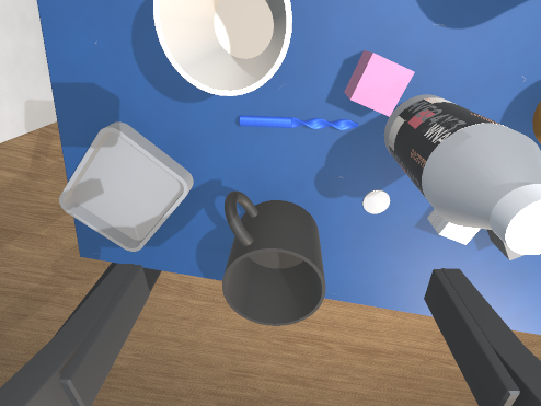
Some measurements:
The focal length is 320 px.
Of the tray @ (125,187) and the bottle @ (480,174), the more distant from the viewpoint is the tray.
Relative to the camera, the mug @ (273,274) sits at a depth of 34.0 centimeters.
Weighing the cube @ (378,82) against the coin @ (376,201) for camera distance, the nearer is the cube.
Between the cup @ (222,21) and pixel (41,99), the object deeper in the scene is pixel (41,99).
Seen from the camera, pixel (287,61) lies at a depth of 25.5 centimeters.
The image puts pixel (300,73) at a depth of 25.8 centimeters.
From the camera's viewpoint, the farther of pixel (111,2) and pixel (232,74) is pixel (111,2).
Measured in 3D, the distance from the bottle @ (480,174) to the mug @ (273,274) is 22.9 centimeters.
